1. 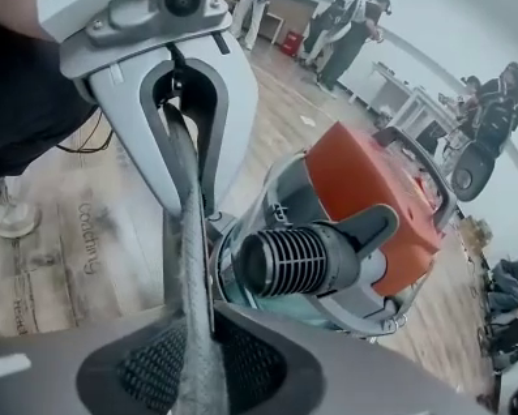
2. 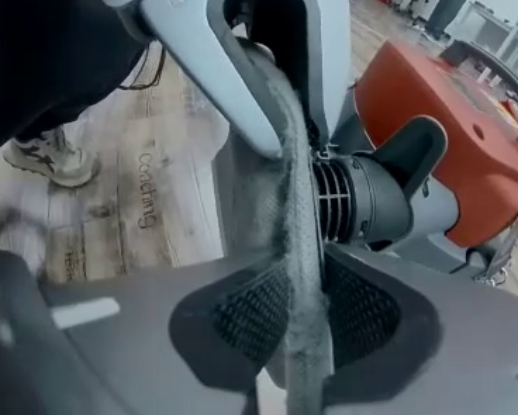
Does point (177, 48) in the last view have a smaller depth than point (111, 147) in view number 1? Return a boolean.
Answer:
True
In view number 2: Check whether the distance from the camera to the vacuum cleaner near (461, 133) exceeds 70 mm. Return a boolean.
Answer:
True
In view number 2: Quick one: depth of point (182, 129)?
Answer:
601 mm.
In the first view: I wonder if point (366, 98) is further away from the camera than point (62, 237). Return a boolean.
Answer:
True
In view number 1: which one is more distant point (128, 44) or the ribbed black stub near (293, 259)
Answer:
The ribbed black stub near (293, 259).
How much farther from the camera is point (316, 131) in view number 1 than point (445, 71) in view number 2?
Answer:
1314 mm.
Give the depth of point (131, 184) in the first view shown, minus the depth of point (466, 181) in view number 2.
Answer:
405 mm.
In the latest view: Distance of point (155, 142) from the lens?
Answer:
573 mm.
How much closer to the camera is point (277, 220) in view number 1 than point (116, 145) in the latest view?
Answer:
324 mm.
